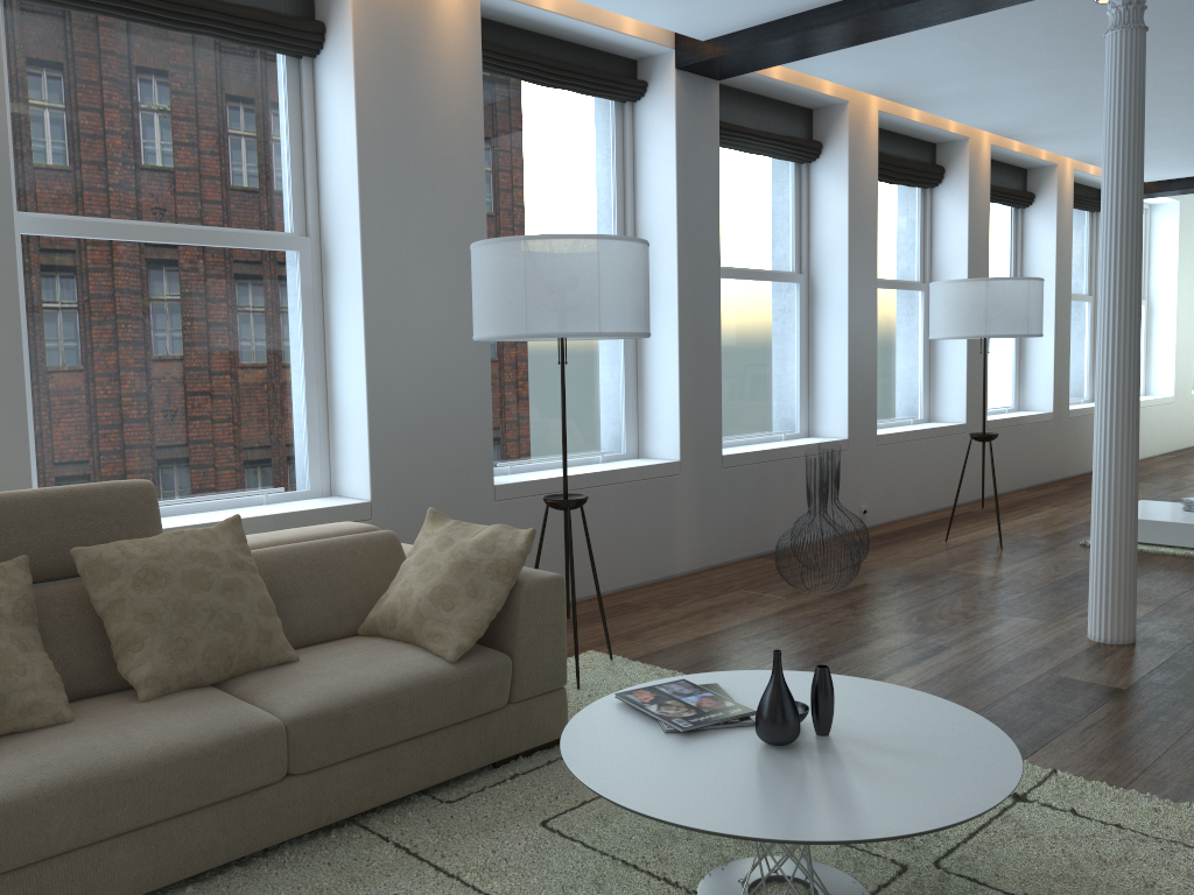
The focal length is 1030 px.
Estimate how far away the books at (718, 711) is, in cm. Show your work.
Edge pixels: (658, 721), (754, 711)
Physical size ≈ 24.2 cm
Size in pixels = √((754 − 658)² + (721 − 711)²) = 97 px
Depth = focal length × physical size ÷ size in pixels = 1030 × 24.2 ÷ 97 = 257.0 cm
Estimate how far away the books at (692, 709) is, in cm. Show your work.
Edge pixels: (614, 693), (754, 711)
Physical size ≈ 35.0 cm
Size in pixels = √((754 − 614)² + (711 − 693)²) = 141 px
Depth = focal length × physical size ÷ size in pixels = 1030 × 35.0 ÷ 141 = 255.7 cm
